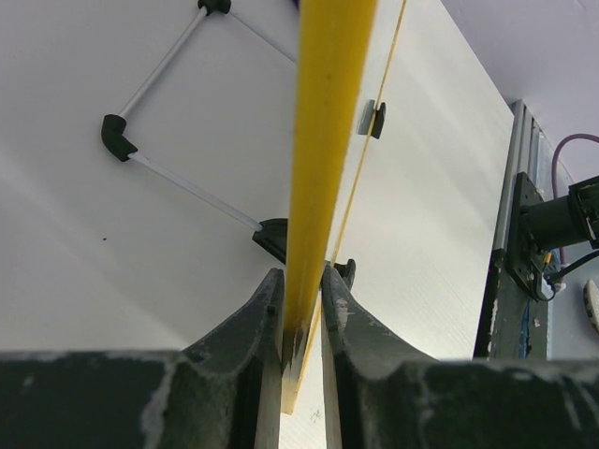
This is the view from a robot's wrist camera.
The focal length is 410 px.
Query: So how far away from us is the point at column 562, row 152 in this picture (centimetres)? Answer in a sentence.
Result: Along the camera's viewing axis, the point at column 562, row 152 is 75.6 centimetres out.
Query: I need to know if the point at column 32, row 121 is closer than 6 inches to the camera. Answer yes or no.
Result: no
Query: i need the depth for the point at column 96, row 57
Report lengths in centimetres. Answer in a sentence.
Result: Measured from the camera, the point at column 96, row 57 is 23.0 centimetres away.
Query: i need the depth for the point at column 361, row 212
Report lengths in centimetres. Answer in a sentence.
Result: The estimated depth of the point at column 361, row 212 from the camera is 33.3 centimetres.
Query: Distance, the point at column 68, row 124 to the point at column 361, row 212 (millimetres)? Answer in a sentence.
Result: The estimated distance from the point at column 361, row 212 to the point at column 68, row 124 is 214 millimetres.
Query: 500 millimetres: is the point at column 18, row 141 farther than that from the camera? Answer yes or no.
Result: no
